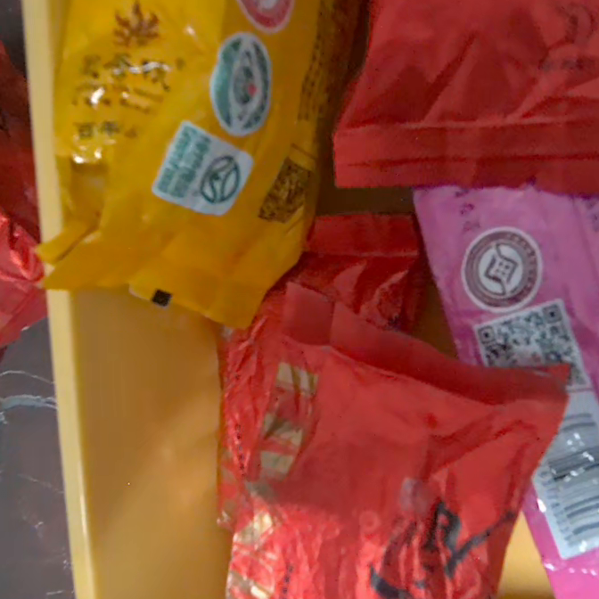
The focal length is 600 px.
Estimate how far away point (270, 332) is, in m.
0.143
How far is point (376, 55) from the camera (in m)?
0.110
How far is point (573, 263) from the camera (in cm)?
11.0
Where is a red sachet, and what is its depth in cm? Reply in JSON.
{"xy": [404, 442], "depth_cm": 10.9}
